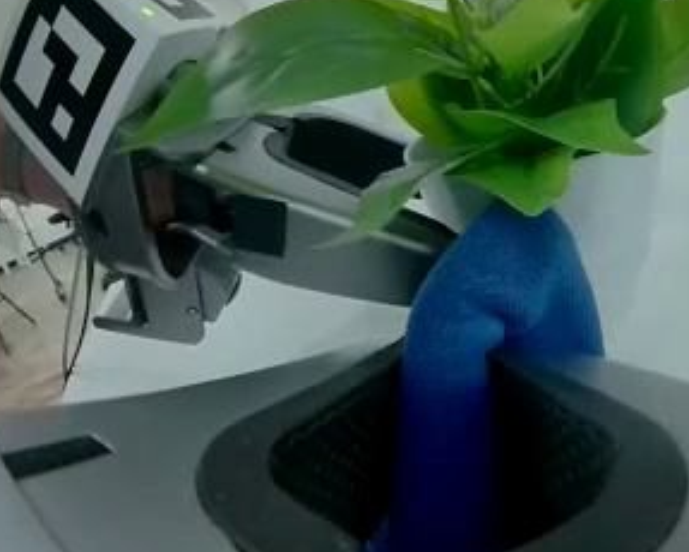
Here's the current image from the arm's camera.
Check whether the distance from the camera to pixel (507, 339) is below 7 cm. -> No
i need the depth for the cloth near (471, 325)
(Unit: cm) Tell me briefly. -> Measured from the camera, the cloth near (471, 325) is 8.7 cm away.
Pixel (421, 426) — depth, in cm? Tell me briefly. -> From the viewpoint of this photo, pixel (421, 426) is 9.0 cm away.
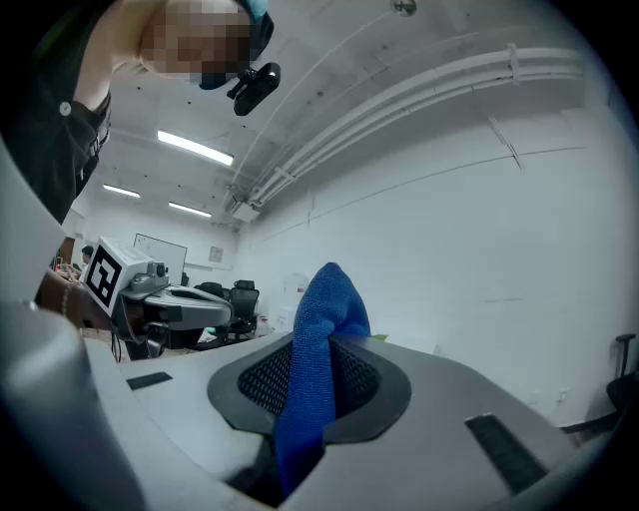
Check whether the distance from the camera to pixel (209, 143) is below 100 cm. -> No
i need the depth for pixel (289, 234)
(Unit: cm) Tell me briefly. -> Measured from the camera, pixel (289, 234) is 271.6 cm away.
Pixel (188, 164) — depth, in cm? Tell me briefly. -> From the viewpoint of this photo, pixel (188, 164) is 260.0 cm away.
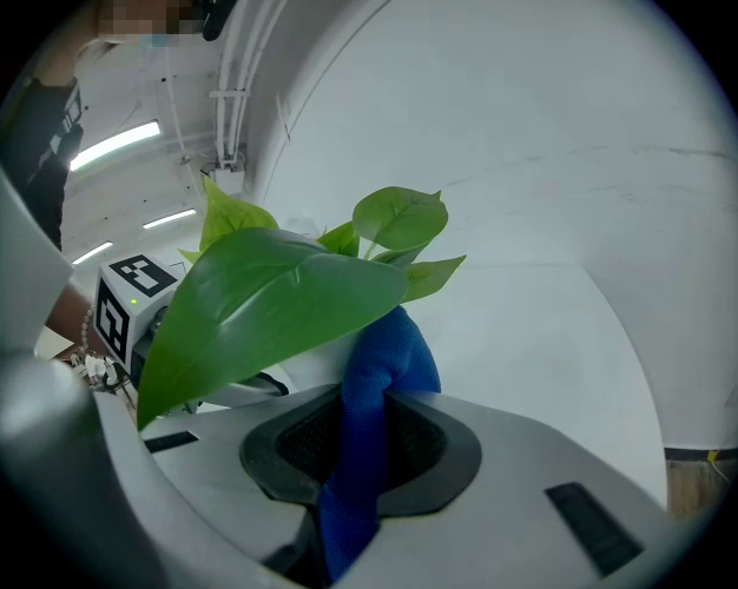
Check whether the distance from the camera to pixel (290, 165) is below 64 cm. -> No
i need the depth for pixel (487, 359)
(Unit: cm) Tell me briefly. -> Measured from the camera, pixel (487, 359) is 63.3 cm away.
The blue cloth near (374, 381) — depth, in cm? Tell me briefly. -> From the viewpoint of this photo, the blue cloth near (374, 381) is 9.4 cm away.
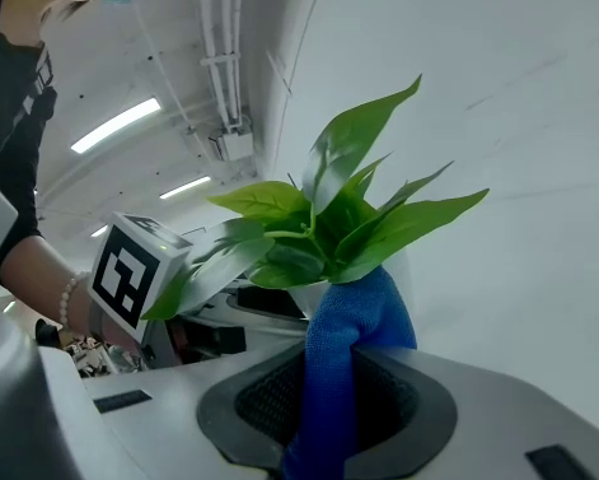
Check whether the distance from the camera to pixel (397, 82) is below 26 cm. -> No
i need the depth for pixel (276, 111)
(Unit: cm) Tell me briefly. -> Measured from the camera, pixel (276, 111) is 214.5 cm away.
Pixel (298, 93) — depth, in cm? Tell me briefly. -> From the viewpoint of this photo, pixel (298, 93) is 143.7 cm away.
